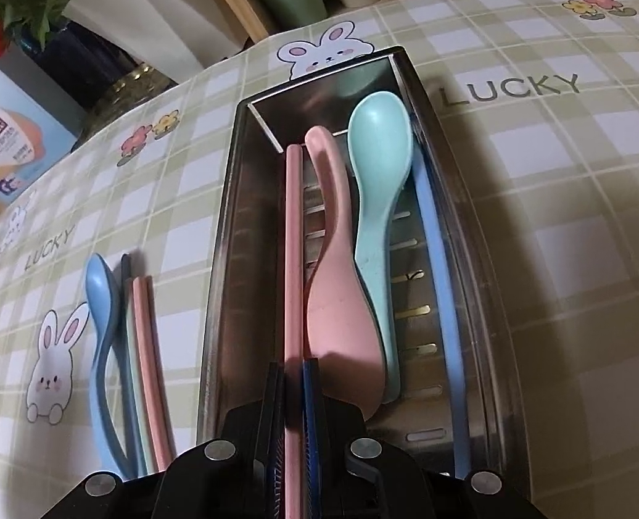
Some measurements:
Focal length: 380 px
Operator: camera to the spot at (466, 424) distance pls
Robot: 11 cm
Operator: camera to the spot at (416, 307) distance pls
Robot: 15 cm
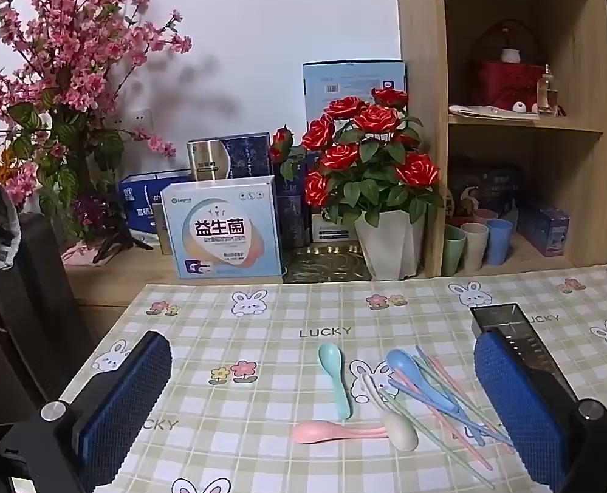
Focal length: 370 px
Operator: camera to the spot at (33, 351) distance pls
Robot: 66 cm
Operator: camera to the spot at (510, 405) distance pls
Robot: 9 cm
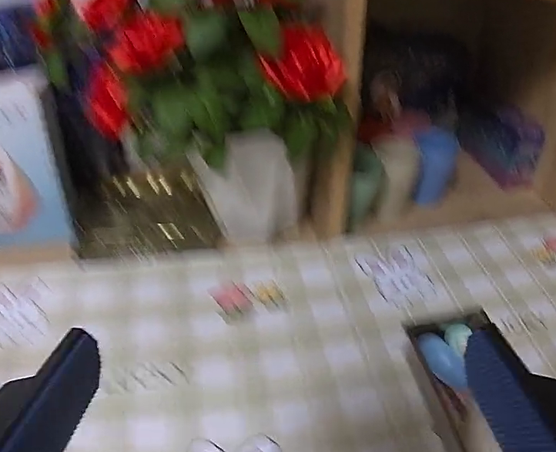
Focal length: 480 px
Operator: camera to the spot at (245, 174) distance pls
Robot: 54 cm
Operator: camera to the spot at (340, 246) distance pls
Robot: 61 cm
